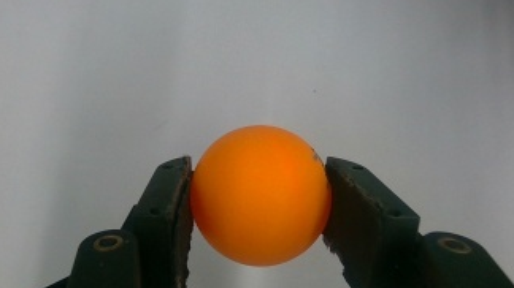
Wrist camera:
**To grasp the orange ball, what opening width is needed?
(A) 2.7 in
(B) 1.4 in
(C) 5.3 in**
B

